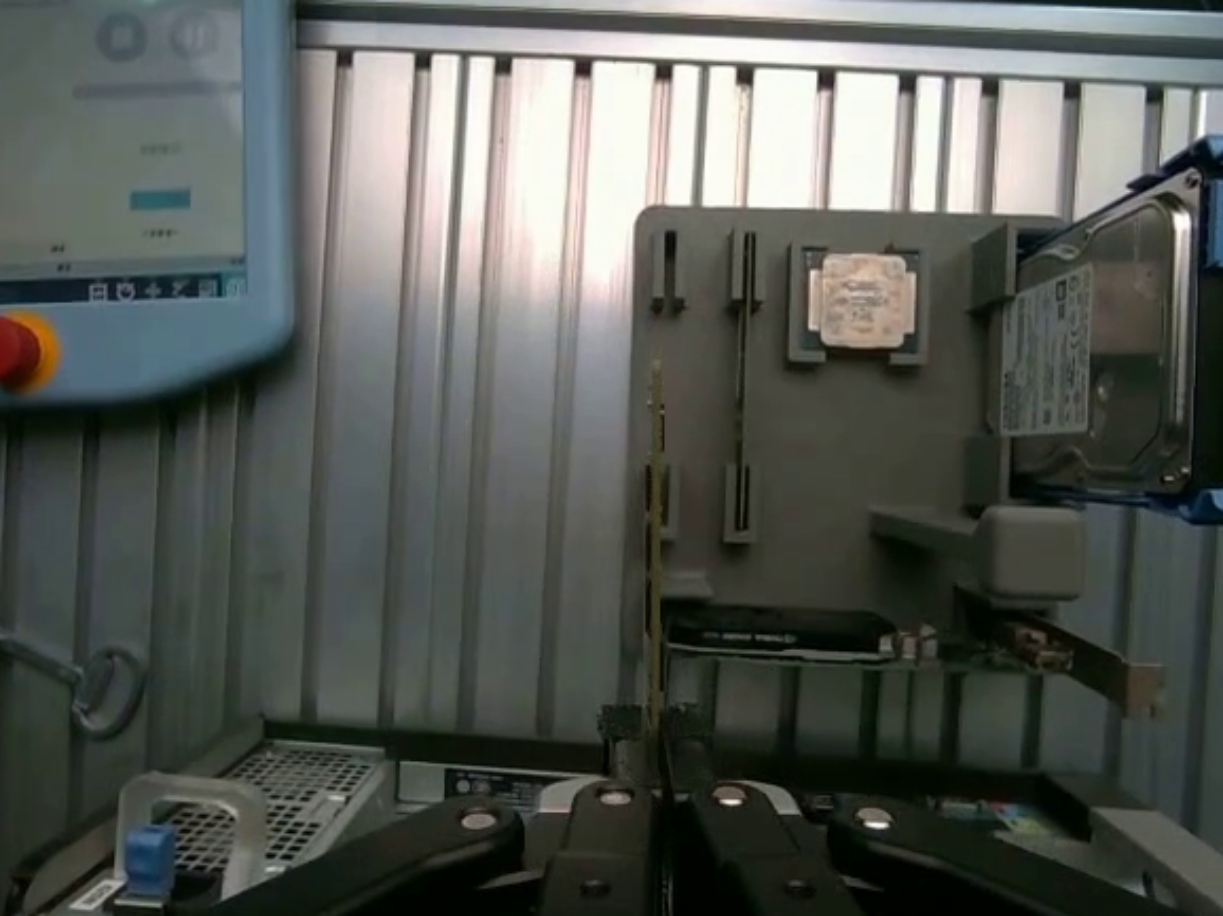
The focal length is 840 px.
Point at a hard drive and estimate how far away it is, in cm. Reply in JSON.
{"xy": [1124, 339], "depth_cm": 27.8}
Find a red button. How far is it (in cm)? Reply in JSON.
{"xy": [1, 350], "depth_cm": 35.9}
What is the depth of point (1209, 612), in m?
0.40
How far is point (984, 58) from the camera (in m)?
0.40
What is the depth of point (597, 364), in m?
0.41
